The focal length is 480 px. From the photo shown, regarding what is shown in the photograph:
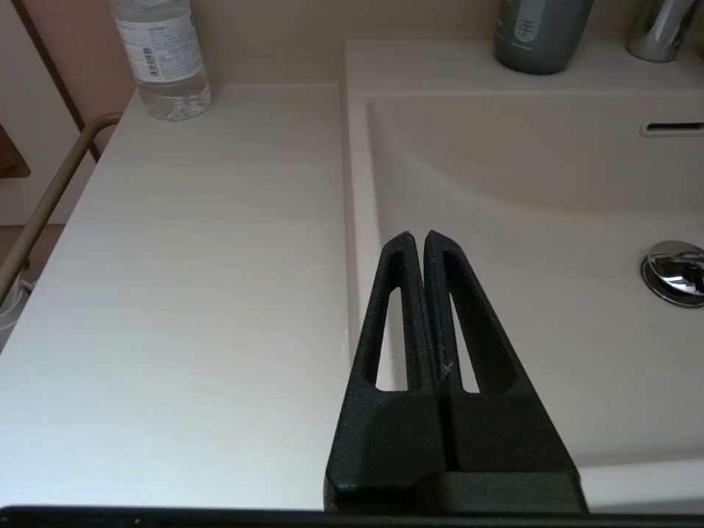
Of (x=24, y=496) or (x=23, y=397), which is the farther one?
(x=23, y=397)

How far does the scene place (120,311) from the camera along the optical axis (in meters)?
0.337

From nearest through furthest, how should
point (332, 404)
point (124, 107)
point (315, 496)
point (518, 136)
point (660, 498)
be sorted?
point (660, 498) → point (315, 496) → point (332, 404) → point (518, 136) → point (124, 107)

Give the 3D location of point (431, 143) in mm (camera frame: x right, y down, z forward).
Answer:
(74, -112, 440)

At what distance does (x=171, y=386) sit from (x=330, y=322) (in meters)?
0.108

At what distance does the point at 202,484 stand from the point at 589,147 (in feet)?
1.409

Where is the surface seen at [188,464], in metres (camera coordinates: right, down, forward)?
(-0.091, 0.112, 0.267)

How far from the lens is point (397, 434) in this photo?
0.075m

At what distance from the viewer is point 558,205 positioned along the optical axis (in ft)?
1.565

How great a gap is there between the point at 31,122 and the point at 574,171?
23.71 inches

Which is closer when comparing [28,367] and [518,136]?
[28,367]

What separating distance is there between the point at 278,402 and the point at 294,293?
0.272 feet

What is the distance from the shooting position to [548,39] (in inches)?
16.09

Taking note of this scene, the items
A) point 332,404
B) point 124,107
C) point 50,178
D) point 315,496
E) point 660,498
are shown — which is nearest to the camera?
point 660,498

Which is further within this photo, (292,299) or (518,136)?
(518,136)

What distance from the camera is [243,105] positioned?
50.4cm

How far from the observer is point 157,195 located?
41.3 centimetres

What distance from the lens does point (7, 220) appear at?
680 millimetres

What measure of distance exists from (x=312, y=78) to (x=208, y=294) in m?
0.295

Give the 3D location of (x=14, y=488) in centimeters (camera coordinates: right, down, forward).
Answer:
(-18.3, 12.1, 26.2)

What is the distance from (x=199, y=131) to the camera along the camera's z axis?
47.4 cm

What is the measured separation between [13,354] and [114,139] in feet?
0.757

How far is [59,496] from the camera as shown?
0.848ft
